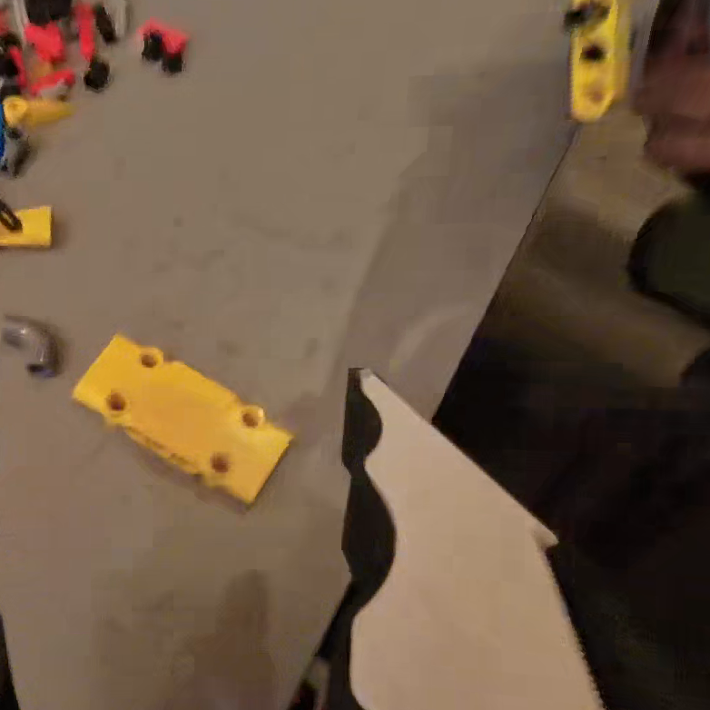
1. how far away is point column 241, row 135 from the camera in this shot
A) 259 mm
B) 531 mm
A
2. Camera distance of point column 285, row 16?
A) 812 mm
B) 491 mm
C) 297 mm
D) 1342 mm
C
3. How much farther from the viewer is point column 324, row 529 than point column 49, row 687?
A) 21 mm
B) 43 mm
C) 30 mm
B
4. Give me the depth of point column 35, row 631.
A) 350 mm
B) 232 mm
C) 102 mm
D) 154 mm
D
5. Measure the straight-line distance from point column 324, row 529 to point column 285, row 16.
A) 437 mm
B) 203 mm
B
